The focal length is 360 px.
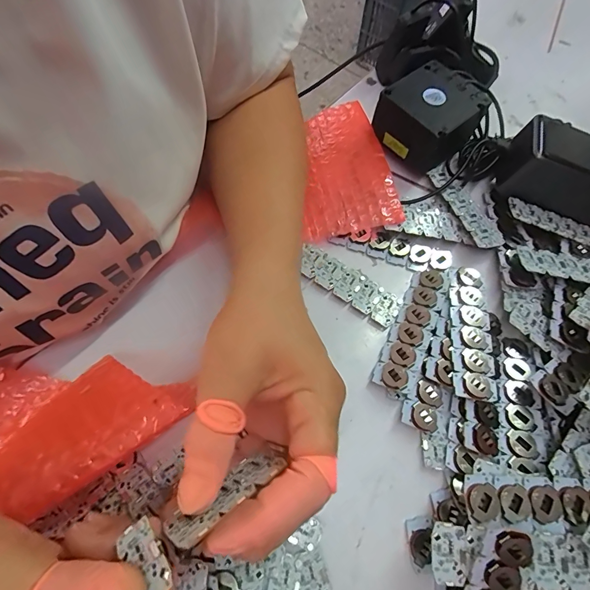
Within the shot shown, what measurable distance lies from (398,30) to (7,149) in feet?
1.174

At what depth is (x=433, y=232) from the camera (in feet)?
1.029

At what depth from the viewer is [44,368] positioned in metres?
0.254

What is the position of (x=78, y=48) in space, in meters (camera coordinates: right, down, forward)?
(-0.094, -0.107, 0.156)

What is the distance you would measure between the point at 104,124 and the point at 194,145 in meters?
0.089

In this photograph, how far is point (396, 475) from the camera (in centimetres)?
24.5

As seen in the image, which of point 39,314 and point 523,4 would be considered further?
point 523,4

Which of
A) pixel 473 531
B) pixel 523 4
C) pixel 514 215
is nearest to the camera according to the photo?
pixel 473 531

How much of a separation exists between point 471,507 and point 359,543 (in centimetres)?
7.5

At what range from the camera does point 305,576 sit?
218 millimetres

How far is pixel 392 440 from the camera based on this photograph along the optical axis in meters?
0.250

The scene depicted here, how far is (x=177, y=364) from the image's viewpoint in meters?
0.271

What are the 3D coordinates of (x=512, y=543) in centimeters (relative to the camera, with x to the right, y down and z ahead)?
(11.0, 12.5, 18.1)

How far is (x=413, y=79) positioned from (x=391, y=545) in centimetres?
37.3

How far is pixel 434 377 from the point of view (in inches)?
10.26

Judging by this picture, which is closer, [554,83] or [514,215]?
[514,215]

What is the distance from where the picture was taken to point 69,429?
8.02 inches

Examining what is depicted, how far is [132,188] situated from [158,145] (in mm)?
35

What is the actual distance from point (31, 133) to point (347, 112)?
276mm

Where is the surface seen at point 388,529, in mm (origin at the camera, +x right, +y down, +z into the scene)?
(61, 153, 235)

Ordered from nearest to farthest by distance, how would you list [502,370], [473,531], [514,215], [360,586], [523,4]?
[473,531]
[360,586]
[502,370]
[514,215]
[523,4]

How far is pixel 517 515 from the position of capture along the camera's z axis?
203mm
